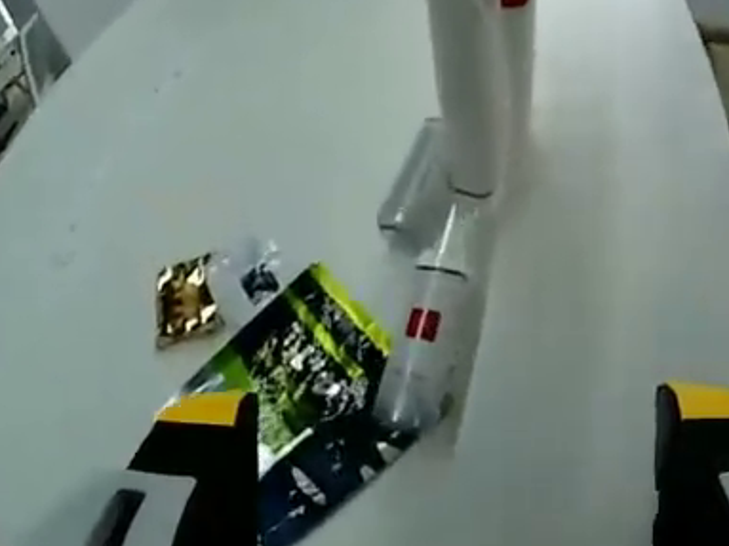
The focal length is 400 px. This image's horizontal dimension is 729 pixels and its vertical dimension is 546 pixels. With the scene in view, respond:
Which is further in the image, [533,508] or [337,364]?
[337,364]

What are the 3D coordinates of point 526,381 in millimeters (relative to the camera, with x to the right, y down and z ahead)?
(81, 59, 194)

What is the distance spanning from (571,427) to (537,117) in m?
0.215

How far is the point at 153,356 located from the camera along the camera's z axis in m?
0.268

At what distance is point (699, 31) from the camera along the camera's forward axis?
0.695 m

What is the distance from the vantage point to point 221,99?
37.6 centimetres

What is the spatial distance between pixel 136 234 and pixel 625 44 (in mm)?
484

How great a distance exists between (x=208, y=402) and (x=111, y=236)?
1.055 ft

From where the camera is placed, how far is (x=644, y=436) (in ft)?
0.526

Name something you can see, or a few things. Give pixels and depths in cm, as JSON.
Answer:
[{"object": "small gold sachet", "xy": [185, 301], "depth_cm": 27.7}, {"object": "white table", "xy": [212, 77], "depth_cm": 40.7}, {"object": "red label", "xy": [431, 318], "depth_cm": 19.2}, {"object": "tall white tube", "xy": [461, 39], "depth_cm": 12.0}, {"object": "green-and-black packet", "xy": [301, 390], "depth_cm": 22.5}]

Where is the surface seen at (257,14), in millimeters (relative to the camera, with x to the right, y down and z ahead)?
(-165, -340, 459)

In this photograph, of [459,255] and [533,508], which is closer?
[533,508]

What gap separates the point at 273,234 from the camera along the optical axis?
28.0cm

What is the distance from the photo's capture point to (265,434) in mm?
219

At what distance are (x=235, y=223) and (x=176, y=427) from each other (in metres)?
0.224

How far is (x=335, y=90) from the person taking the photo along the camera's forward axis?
330 mm

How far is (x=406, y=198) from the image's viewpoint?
0.228 meters
